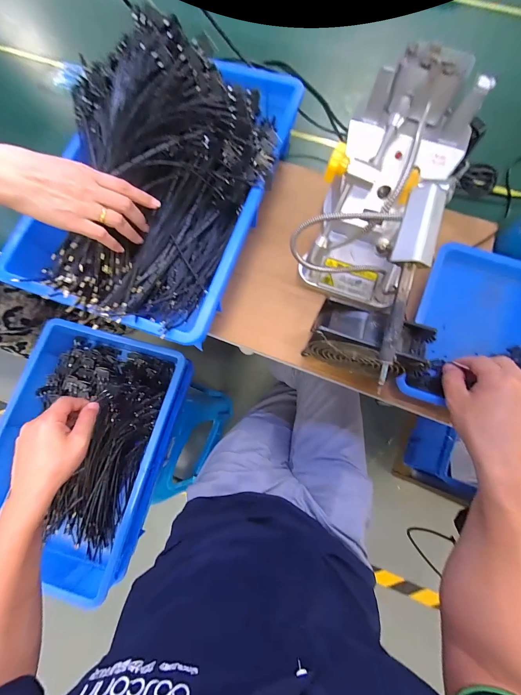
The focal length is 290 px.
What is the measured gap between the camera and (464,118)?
32.7 cm

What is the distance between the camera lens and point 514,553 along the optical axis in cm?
27.0

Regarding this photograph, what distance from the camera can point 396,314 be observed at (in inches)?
10.48

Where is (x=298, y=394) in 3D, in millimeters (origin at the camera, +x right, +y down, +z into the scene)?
(90, 111, 675)

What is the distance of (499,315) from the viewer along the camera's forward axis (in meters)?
0.395

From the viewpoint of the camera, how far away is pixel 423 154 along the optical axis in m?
0.374

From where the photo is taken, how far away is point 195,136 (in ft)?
1.167

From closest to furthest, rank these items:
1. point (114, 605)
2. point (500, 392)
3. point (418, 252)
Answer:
point (418, 252)
point (500, 392)
point (114, 605)

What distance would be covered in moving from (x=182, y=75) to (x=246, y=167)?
0.112m

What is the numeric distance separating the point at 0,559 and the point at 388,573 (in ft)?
3.661

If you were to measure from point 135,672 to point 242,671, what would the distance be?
0.241 ft

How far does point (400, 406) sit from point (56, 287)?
1.567 ft

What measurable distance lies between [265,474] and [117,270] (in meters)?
0.406

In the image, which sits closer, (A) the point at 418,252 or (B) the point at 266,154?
(A) the point at 418,252

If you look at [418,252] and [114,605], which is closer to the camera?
[418,252]

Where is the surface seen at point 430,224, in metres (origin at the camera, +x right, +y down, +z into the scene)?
(0.147, -0.106, 0.247)

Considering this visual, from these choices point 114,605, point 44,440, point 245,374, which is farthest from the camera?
point 245,374

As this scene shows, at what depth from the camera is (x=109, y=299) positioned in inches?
13.86

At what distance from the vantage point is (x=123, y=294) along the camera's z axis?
359 mm

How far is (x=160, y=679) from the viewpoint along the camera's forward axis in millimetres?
191

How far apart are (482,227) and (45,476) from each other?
0.694 metres

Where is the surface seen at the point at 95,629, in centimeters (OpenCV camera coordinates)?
(-23.3, 39.8, 40.3)

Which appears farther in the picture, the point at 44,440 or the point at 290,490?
the point at 290,490
